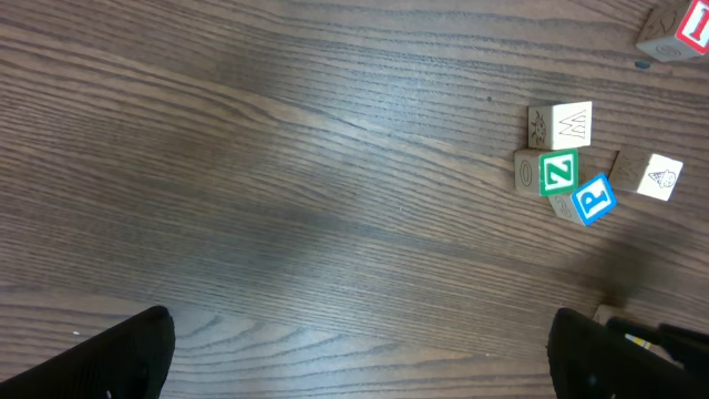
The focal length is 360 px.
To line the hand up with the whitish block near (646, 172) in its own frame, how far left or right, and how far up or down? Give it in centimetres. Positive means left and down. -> -21.4, 2.4
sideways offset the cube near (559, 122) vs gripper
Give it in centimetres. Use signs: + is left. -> -13.9
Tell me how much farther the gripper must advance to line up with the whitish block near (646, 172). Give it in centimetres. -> 17.4
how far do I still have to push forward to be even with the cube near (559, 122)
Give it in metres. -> 0.171
